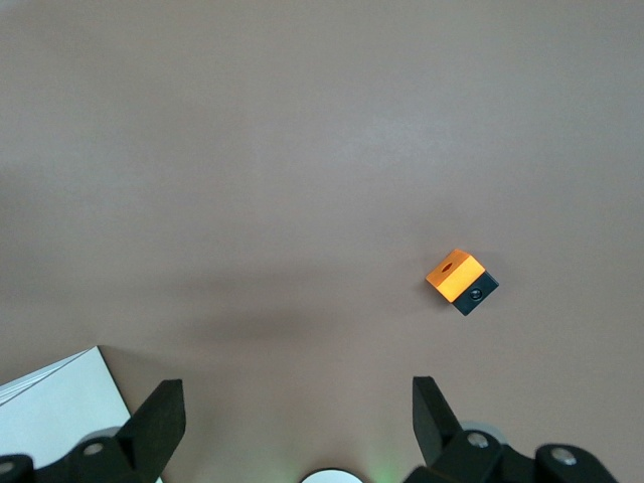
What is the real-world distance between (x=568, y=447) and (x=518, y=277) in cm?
61.6

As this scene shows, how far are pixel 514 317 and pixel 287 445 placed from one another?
0.463m

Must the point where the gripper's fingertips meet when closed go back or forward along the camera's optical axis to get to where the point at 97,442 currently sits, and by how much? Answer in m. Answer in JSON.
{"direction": "back", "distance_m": 0.058}

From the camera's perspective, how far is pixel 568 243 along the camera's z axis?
643 millimetres

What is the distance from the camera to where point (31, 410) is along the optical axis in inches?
20.13

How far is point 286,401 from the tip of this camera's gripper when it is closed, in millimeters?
578

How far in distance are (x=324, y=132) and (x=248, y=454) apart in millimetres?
590

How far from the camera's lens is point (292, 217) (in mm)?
651

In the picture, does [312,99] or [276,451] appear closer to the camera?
[312,99]

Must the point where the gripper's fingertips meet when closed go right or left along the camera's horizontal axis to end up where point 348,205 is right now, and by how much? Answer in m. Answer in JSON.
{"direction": "right", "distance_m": 0.051}

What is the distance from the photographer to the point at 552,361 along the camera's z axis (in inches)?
26.40

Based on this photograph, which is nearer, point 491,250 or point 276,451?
point 491,250

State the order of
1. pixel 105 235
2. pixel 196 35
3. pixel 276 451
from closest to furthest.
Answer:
pixel 196 35, pixel 105 235, pixel 276 451

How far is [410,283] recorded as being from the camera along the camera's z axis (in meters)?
0.659

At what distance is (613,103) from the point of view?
2.010 ft

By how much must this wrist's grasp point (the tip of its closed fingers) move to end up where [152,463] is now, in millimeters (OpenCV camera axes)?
(-44, 11, -40)

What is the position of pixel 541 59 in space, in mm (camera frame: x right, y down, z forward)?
(343, -289, 607)

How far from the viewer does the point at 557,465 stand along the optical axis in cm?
9.2

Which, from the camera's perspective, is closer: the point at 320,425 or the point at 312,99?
the point at 312,99

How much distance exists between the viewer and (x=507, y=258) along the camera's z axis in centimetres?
64.9

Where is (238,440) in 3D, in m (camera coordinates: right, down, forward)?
(-0.156, 0.360, 0.706)

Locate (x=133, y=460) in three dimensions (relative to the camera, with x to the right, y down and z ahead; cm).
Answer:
(-5.6, 6.4, 11.3)

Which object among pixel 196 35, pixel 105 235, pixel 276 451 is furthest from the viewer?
pixel 276 451

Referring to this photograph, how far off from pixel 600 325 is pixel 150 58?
873 mm

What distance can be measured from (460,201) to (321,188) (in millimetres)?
229

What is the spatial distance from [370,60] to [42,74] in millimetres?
536

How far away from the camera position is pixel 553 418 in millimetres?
684
